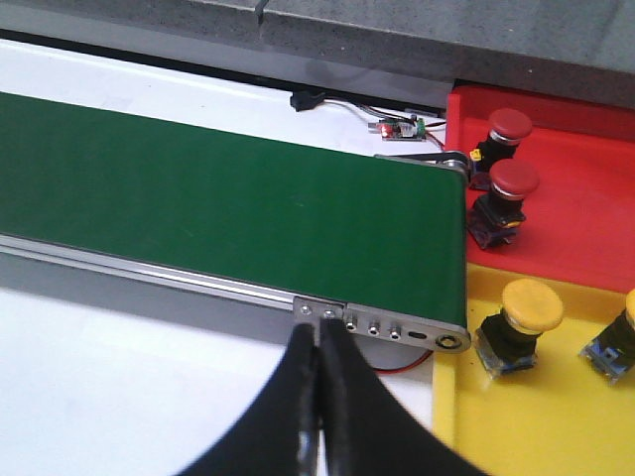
If you crop this photo a little at a time from the bottom edge, which of the red button @ (510, 123) or the yellow button @ (532, 304) gets cut off first?
(a) the yellow button
(b) the red button
Answer:
(a)
Turning the photo upside down by flipping it top to bottom, on which side would the yellow tray @ (552, 418) appear, left or right?
(a) left
(b) right
Answer:
(b)
